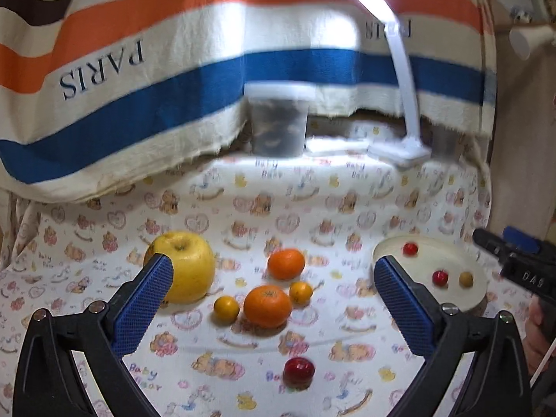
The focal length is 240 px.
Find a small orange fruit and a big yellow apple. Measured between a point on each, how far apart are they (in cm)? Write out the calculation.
Small orange fruit: at (287, 264), depth ≈ 29.0 cm
Big yellow apple: at (191, 256), depth ≈ 24.2 cm
Difference across the image ≈ 10.9 cm
Depth difference = 29.0 - 24.2 = 4.8 cm
Total distance = √(difference across the image² + depth difference²) = √(10.9² + 4.8²) = 11.9 cm
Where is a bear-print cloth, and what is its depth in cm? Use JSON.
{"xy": [209, 377], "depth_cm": 16.1}
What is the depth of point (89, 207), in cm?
29.8
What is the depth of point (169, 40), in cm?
23.0
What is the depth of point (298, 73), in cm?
35.5
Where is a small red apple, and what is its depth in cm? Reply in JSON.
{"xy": [300, 370], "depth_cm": 15.9}
